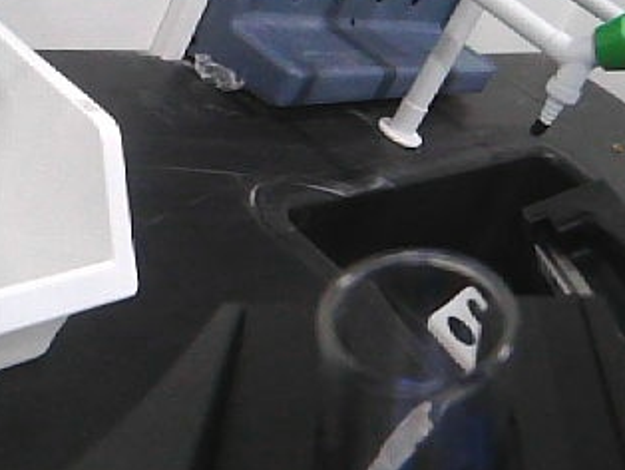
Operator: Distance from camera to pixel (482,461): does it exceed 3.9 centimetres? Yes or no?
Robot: yes
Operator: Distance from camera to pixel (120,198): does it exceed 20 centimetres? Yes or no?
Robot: yes
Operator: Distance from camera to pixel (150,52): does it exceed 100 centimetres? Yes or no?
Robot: no
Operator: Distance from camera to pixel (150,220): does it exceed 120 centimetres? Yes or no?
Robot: no
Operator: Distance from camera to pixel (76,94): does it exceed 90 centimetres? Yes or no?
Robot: no
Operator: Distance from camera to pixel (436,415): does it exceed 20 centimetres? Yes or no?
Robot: no
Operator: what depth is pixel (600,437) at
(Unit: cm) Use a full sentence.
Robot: Pixel (600,437) appears at a camera distance of 9.2 centimetres.
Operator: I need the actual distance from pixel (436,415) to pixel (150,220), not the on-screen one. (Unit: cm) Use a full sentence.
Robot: Pixel (436,415) and pixel (150,220) sit about 53.0 centimetres from each other.
